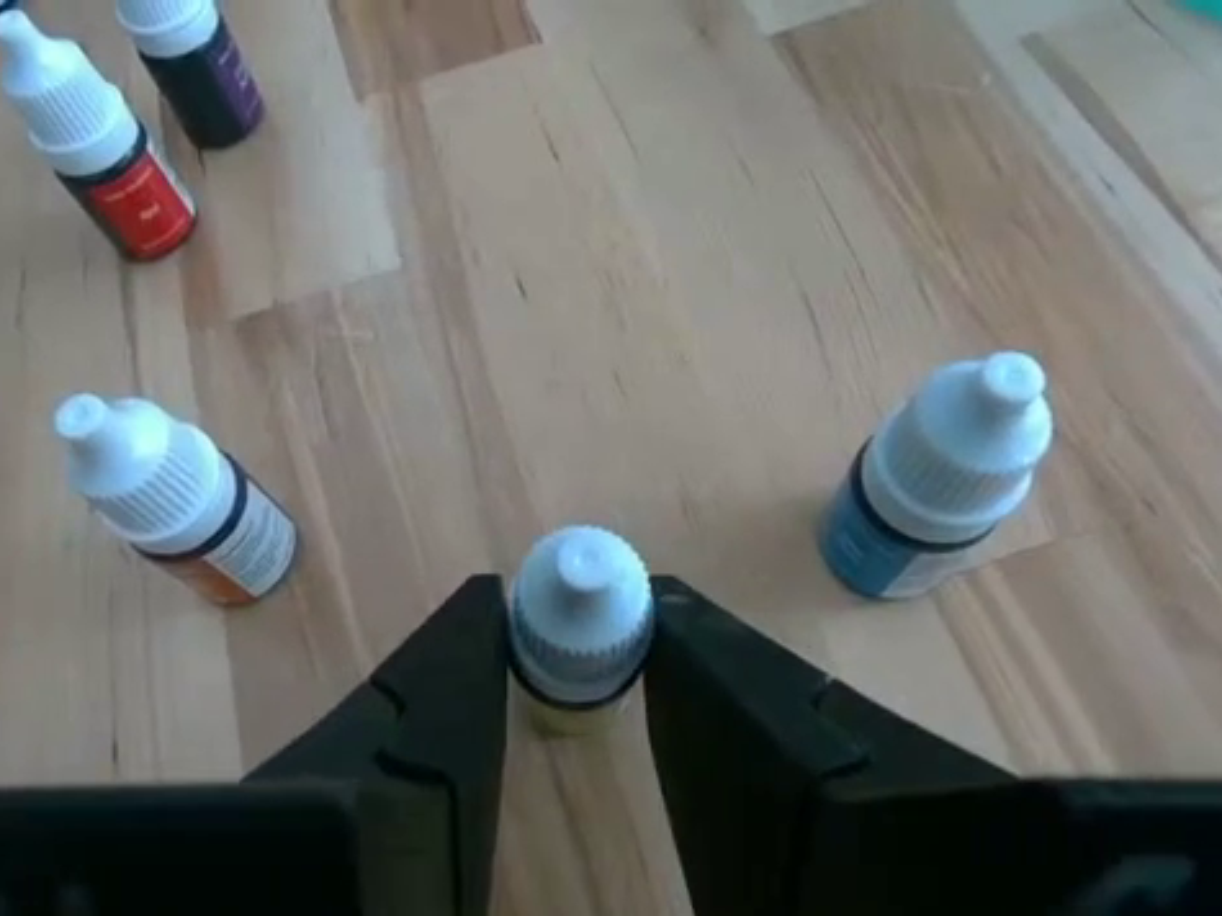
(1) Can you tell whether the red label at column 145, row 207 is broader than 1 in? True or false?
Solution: False.
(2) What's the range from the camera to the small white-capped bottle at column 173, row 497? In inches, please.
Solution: 4.2 in.
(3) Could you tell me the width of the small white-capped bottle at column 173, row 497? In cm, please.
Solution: 1.7 cm.
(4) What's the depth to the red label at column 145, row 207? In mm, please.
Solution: 159 mm.
